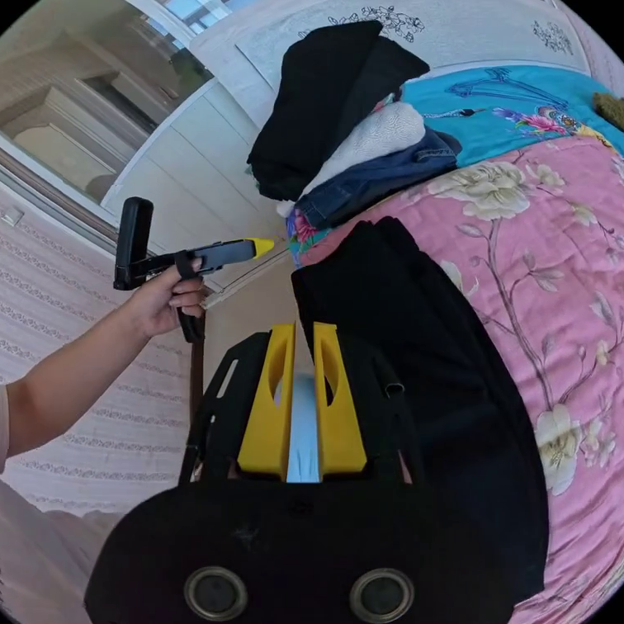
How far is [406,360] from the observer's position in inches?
9.51

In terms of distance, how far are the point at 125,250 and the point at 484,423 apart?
44.2 centimetres

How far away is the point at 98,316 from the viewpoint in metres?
0.831

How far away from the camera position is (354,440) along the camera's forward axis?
0.063 meters

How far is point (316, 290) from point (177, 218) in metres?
1.035

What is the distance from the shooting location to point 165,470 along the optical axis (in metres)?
0.848

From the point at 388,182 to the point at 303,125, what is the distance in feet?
0.579

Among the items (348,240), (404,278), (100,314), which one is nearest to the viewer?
(404,278)

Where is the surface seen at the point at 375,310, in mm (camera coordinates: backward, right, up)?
(-278, 77, 2)

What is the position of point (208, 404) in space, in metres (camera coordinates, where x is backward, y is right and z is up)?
(-0.073, -0.037, -0.032)

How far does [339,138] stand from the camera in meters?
0.290

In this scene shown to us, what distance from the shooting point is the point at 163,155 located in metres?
0.704

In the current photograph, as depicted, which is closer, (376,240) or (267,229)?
(376,240)

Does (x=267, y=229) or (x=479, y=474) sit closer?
(x=479, y=474)

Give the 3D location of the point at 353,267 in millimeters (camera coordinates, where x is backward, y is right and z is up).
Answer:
(-311, 57, 62)

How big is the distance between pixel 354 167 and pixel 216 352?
128.7 centimetres

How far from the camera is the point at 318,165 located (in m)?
0.309

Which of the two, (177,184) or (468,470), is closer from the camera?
(468,470)

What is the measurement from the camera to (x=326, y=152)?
0.299 m

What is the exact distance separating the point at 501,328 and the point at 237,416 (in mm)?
282

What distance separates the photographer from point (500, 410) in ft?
0.582

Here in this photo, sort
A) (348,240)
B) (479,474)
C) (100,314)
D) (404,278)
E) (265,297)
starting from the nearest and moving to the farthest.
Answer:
(479,474) < (404,278) < (348,240) < (100,314) < (265,297)

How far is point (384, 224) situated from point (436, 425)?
27.5cm
